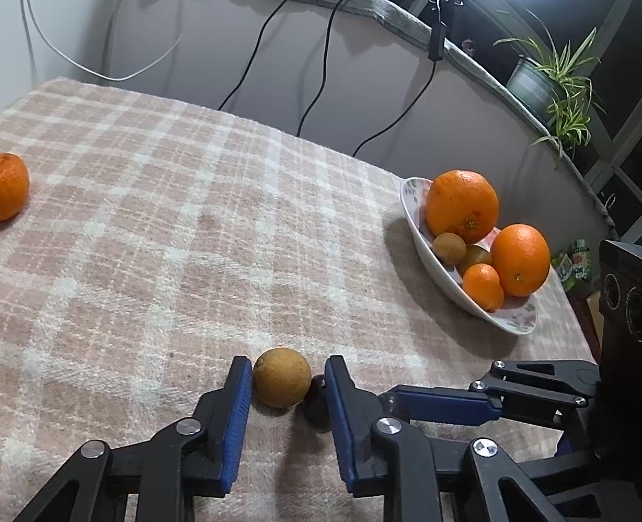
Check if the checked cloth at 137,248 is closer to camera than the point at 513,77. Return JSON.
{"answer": true}
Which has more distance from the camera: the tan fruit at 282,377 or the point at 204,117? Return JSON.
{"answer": "point at 204,117"}
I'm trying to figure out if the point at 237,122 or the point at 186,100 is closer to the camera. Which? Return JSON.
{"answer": "point at 237,122"}
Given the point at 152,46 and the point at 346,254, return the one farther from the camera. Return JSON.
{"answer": "point at 152,46"}
